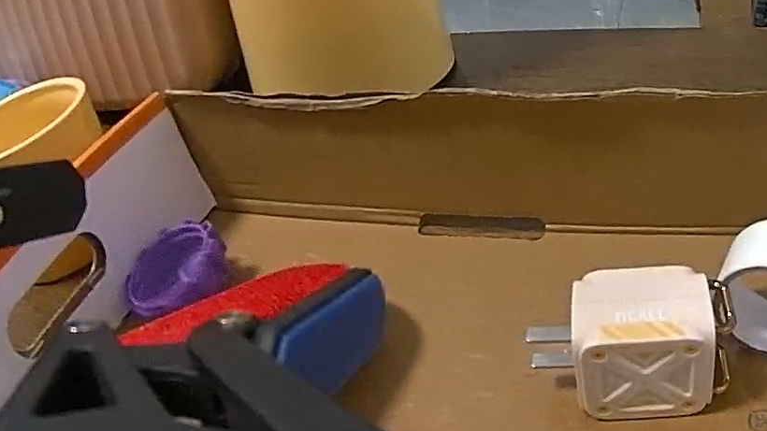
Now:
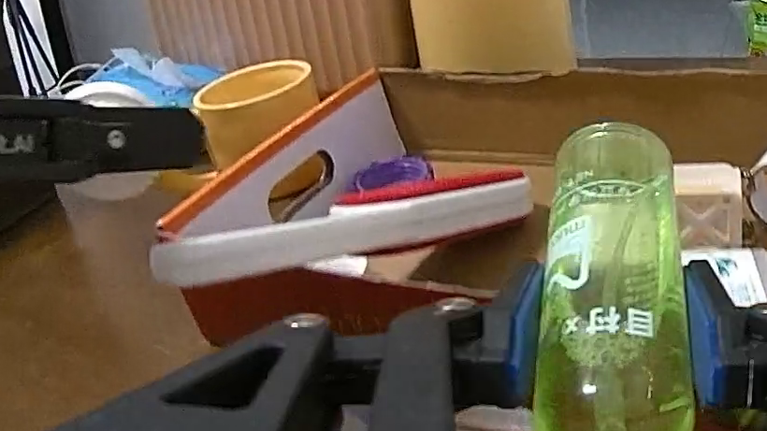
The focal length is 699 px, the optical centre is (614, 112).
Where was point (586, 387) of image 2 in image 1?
out of view
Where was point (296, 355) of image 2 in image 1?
on the gripper
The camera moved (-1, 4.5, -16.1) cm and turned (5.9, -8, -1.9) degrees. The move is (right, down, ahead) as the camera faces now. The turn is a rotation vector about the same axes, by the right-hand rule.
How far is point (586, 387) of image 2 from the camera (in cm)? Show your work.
Same point in image 1: out of view, so can't triangulate
Depth ≈ 10.7 cm
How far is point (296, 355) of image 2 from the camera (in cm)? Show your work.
Same point in image 1: it moves with the camera, so can't triangulate
Depth ≈ 7.7 cm
